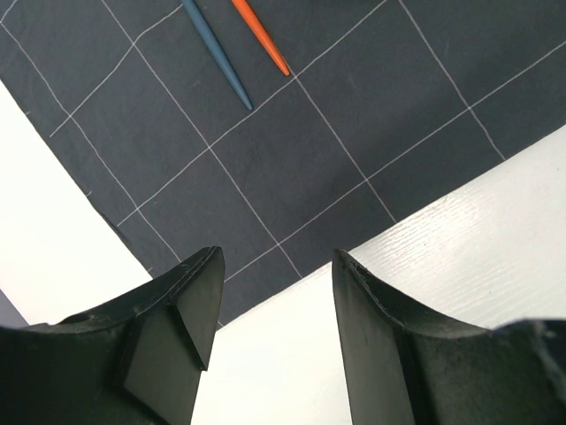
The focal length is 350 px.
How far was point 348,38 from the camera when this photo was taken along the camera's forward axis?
24.7cm

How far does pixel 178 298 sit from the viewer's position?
8.9 centimetres

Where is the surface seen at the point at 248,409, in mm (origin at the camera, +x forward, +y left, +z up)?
(332, 37, -187)

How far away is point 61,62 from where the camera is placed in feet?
0.949

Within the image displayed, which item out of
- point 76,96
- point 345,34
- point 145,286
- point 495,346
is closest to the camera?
point 495,346

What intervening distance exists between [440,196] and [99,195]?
0.947 ft

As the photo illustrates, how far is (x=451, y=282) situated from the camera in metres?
0.270

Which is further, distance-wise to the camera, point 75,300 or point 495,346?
point 75,300

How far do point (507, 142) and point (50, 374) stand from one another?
28.1cm

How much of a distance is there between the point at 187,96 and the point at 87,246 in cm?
17.3

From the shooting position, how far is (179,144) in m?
0.284

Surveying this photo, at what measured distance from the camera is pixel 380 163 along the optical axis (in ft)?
0.855

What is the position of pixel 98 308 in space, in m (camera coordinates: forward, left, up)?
(0.080, 0.044, -0.022)

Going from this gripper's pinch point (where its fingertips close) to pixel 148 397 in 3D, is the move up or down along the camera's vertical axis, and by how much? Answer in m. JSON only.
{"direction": "down", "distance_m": 0.023}

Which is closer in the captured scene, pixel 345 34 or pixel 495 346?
pixel 495 346

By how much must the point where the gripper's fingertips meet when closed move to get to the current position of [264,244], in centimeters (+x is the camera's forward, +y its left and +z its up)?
(13.9, 1.4, -0.8)

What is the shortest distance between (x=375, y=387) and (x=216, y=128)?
0.242 metres

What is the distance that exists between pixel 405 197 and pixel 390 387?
218 mm

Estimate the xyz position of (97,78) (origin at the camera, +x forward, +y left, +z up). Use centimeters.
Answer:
(28.5, 15.8, 11.4)

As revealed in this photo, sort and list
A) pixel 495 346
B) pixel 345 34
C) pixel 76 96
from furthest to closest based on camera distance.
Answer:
pixel 76 96 → pixel 345 34 → pixel 495 346

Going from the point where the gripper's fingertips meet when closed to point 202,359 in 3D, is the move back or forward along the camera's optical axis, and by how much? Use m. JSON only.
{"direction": "back", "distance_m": 0.035}

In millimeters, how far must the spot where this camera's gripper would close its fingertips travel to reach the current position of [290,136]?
142

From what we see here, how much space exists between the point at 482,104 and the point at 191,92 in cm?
21.6

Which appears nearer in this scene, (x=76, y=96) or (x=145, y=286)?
(x=145, y=286)

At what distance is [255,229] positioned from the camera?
28.7cm

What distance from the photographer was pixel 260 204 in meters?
0.282

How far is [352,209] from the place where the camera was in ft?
0.888
